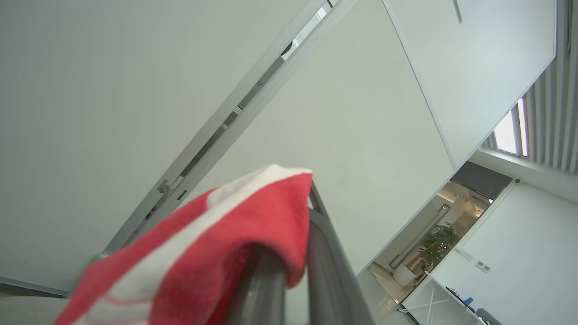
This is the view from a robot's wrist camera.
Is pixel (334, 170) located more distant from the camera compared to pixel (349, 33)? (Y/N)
Y.
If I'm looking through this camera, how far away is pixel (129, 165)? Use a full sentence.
Measured from the camera, pixel (129, 165) is 0.51 meters away.
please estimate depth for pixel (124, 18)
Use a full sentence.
Relative to the camera, pixel (124, 18) sits at a depth of 0.40 meters.
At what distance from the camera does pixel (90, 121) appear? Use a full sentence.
The distance from the camera to pixel (90, 121) is 0.45 meters.
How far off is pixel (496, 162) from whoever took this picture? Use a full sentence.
The distance between the camera and pixel (496, 162) comes out to 3.20 meters.
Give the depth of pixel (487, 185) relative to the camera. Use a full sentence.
The z-distance from the camera to pixel (487, 185) is 3.40 meters.
